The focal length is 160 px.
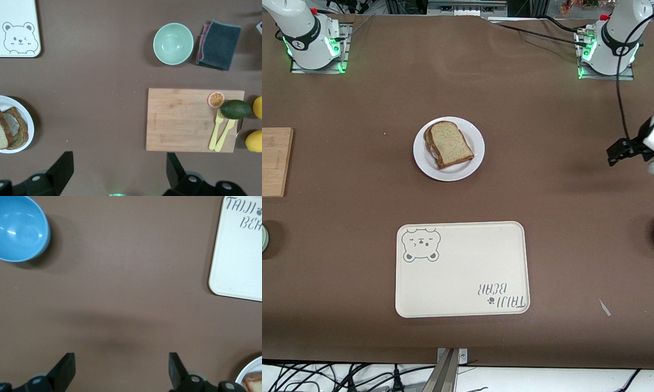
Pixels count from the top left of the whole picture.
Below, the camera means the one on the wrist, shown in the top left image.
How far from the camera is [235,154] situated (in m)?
0.604

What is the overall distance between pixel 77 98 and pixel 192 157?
489 millimetres

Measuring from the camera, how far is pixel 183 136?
58.0 cm

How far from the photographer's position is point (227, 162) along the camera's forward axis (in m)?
0.612

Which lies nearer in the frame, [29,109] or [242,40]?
[242,40]

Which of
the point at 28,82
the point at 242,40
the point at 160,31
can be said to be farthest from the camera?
the point at 28,82

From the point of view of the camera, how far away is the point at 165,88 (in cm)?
54.3

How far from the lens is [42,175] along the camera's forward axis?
11.1cm

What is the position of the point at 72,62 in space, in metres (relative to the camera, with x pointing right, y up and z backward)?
(-0.204, 0.123, -0.542)

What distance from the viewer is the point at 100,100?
57.0 cm

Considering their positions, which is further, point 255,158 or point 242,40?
point 255,158

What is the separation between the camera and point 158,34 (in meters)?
0.477

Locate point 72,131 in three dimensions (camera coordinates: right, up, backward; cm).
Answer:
(-22.5, -12.4, -59.9)

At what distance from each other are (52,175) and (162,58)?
456 mm

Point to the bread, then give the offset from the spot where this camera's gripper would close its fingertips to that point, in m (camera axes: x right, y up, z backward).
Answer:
(8, 131), offset (-0.408, -0.053, -0.370)

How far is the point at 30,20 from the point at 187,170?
783 mm

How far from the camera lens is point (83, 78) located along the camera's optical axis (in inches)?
21.79

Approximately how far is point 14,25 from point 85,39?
0.775 feet

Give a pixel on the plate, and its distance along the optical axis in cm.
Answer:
(27,122), 56.9 cm
